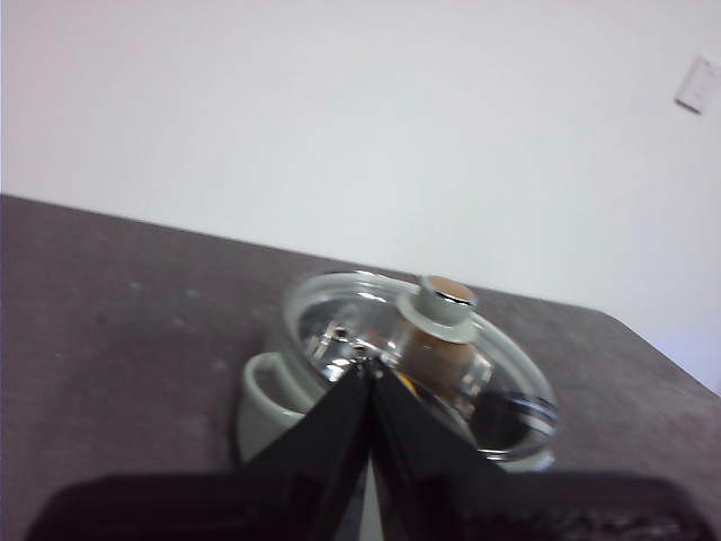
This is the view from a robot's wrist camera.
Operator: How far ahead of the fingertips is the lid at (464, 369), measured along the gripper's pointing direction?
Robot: Close to 0.284 m.
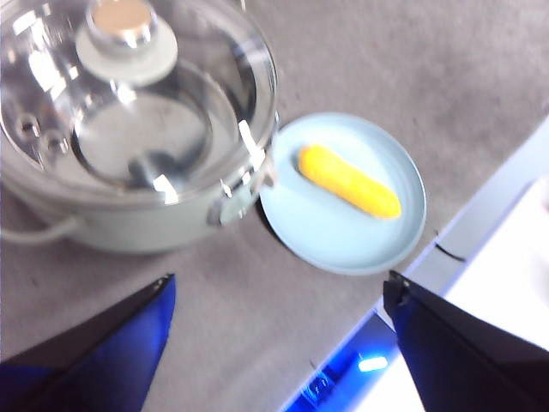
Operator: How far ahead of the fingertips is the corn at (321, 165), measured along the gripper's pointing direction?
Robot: Close to 0.299 m.
